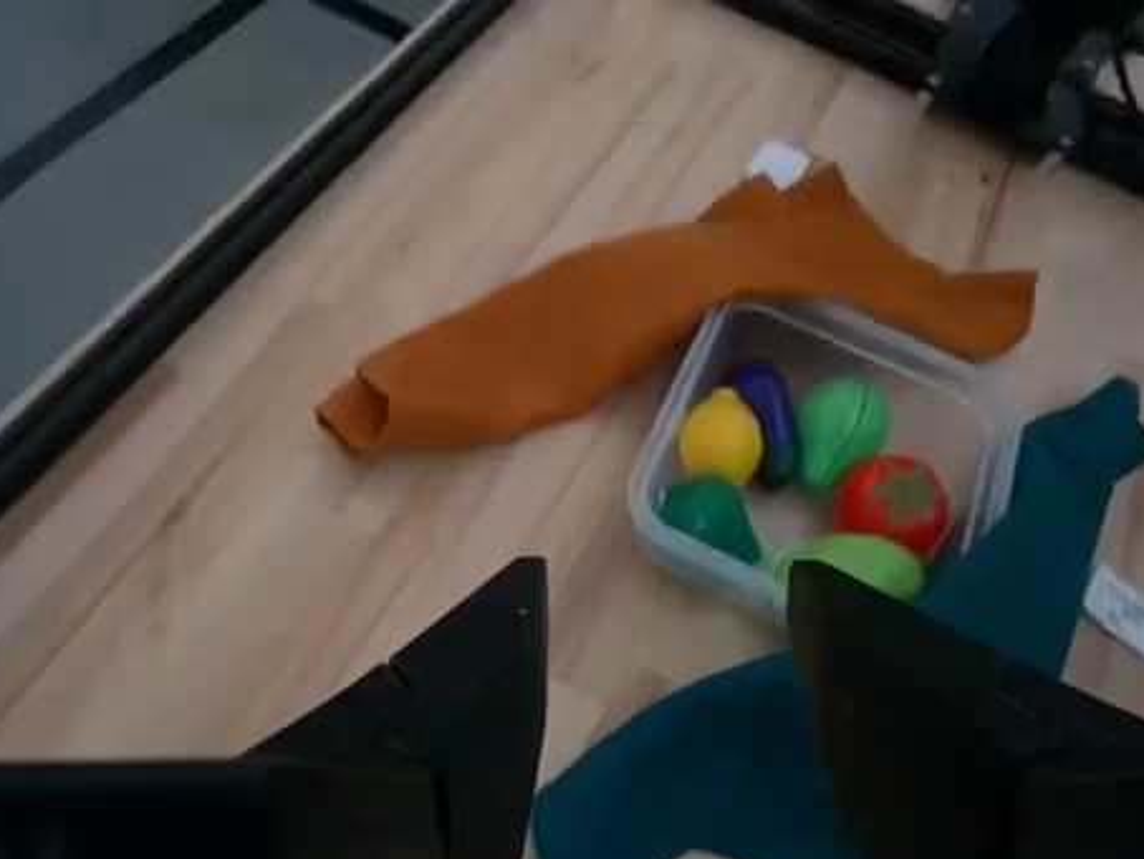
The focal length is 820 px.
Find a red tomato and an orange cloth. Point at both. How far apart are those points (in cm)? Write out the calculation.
Red tomato: pixel (890, 491), depth ≈ 40.9 cm
Orange cloth: pixel (516, 365), depth ≈ 45.7 cm
Difference across the image ≈ 20.4 cm
Depth difference = 45.7 - 40.9 = 4.8 cm
Straight-line distance = sqrt(difference across the image^2 + depth difference^2) = sqrt(20.4^2 + 4.8^2) = 21.0 cm
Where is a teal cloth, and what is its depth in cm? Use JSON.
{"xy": [700, 779], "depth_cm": 36.0}
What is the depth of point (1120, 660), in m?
0.441
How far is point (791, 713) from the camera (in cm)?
34.9
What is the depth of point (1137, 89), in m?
0.686
